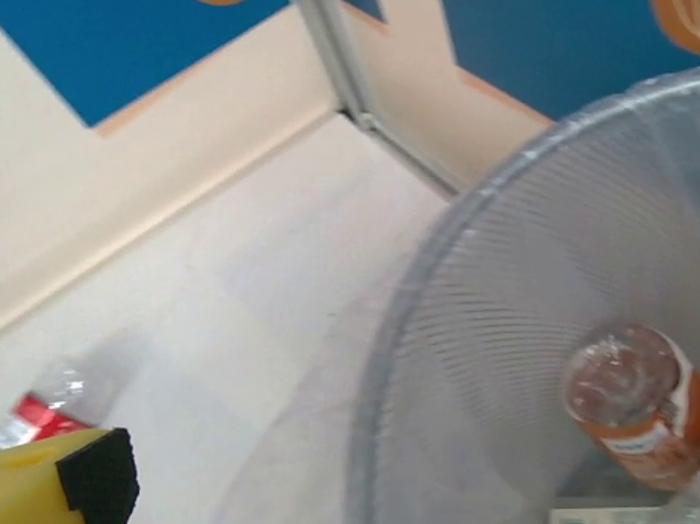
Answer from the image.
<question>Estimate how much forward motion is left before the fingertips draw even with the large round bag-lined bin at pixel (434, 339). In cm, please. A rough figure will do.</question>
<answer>The large round bag-lined bin at pixel (434, 339) is 9 centimeters ahead.</answer>
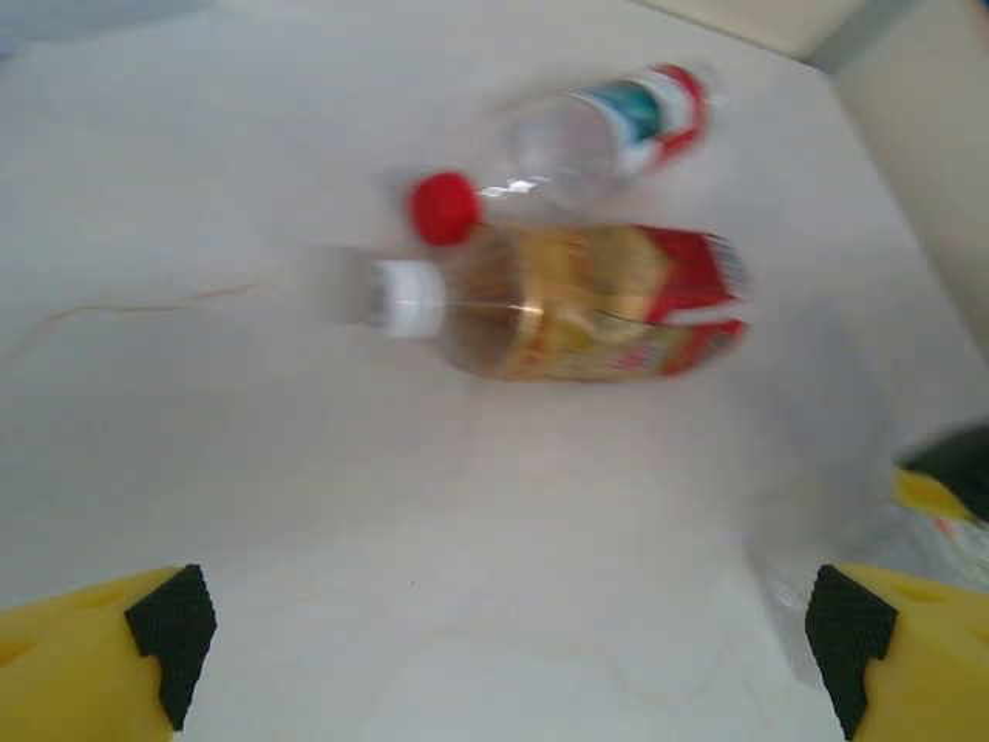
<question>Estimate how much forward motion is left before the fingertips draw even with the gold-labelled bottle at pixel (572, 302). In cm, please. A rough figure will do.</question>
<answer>The gold-labelled bottle at pixel (572, 302) is 16 centimeters ahead.</answer>
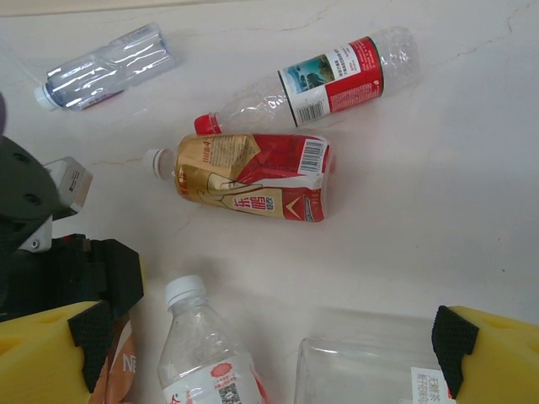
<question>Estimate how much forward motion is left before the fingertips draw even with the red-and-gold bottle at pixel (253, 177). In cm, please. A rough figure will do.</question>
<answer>The red-and-gold bottle at pixel (253, 177) is 19 centimeters ahead.</answer>
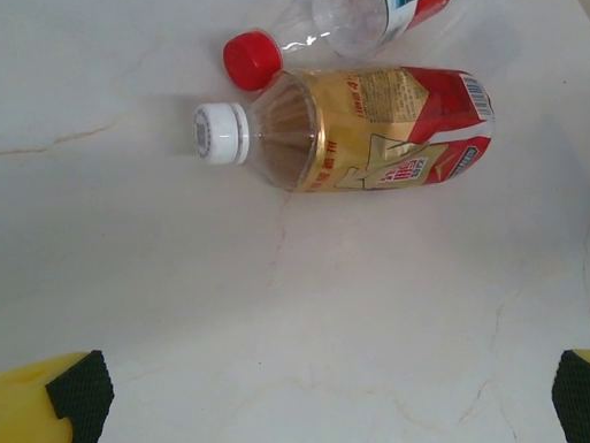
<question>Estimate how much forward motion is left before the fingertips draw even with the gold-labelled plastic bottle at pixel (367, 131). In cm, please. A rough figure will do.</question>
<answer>The gold-labelled plastic bottle at pixel (367, 131) is 16 centimeters ahead.</answer>
